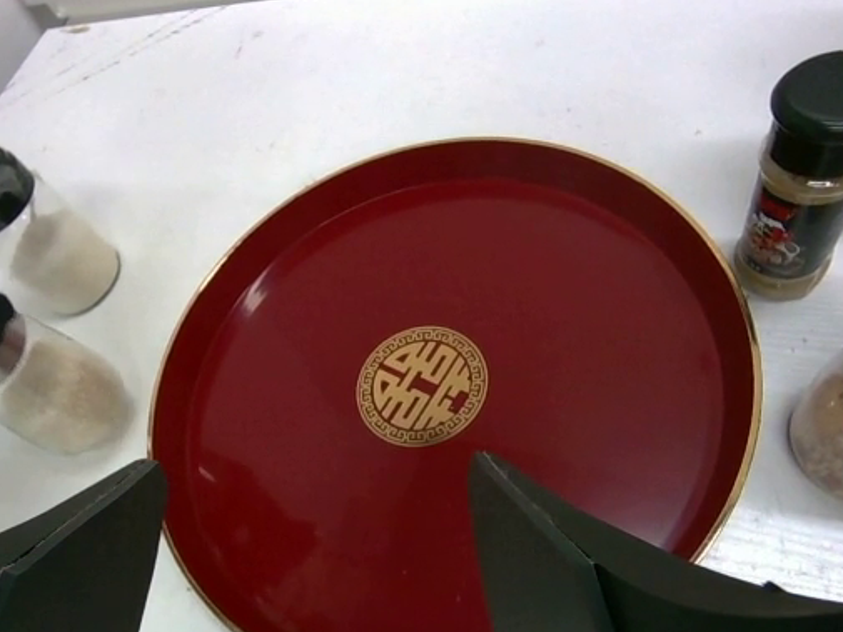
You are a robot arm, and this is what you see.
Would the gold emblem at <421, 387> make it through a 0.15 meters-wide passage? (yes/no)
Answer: yes
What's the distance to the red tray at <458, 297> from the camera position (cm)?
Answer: The red tray at <458, 297> sits about 36.3 centimeters away.
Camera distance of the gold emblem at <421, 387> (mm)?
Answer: About 345 millimeters from the camera.
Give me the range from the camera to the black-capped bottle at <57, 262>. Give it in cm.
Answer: It's 43.4 centimeters away.
